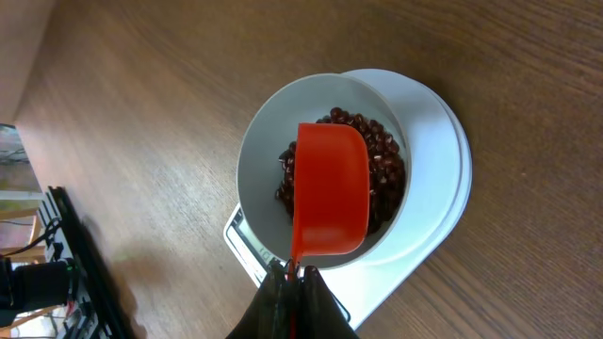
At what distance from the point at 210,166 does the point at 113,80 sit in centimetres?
29.4

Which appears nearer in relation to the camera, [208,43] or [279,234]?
[279,234]

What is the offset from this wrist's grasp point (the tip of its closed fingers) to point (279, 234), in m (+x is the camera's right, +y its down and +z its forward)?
(-0.013, 0.010, 0.117)

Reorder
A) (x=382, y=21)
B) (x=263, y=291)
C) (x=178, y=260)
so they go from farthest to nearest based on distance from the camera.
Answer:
(x=178, y=260) > (x=382, y=21) > (x=263, y=291)

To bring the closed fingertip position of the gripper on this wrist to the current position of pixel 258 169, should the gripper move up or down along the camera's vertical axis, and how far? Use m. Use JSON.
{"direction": "up", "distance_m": 0.035}

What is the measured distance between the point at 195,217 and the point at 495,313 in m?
0.305

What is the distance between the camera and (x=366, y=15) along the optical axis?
27.6 cm

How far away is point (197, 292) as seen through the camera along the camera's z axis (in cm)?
35.1

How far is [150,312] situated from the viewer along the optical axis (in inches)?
15.48

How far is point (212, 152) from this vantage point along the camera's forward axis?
14.22 inches

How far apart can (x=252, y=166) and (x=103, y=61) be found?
48.2cm

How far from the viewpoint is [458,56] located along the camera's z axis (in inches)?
9.11

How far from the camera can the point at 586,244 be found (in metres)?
0.182

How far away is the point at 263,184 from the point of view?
229 millimetres

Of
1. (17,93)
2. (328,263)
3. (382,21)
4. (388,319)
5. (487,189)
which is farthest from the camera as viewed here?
(17,93)

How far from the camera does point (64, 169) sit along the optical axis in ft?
1.897

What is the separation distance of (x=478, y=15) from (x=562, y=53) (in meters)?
0.062

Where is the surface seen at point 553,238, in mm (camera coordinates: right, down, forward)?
(160, 44, 190)

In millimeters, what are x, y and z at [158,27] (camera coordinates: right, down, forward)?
(-210, -212, 455)

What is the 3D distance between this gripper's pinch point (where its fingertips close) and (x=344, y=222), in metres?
0.023

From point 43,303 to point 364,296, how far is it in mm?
449

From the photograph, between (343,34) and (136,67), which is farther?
(136,67)

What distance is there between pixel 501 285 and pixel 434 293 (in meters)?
0.043

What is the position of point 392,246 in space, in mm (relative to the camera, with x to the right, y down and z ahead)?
(62, 51, 204)

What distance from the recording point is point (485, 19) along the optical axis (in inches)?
8.83

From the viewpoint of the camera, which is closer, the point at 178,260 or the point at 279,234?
the point at 279,234

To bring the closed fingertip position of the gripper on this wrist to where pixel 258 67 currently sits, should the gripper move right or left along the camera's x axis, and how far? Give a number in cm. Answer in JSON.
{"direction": "left", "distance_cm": 4.4}
